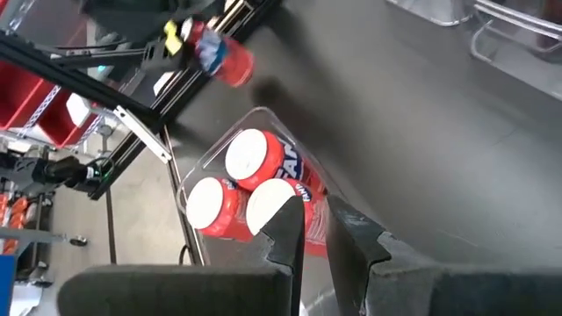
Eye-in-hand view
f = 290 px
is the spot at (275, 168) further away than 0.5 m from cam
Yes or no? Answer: No.
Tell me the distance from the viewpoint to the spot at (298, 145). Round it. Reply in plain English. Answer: The spot at (298, 145) sits 0.41 m from the camera.
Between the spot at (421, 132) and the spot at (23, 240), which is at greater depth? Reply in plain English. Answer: Of the spot at (421, 132) and the spot at (23, 240), the one sitting further away is the spot at (23, 240).
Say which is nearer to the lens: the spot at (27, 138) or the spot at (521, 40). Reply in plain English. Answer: Of the spot at (521, 40) and the spot at (27, 138), the one nearer the lens is the spot at (521, 40).
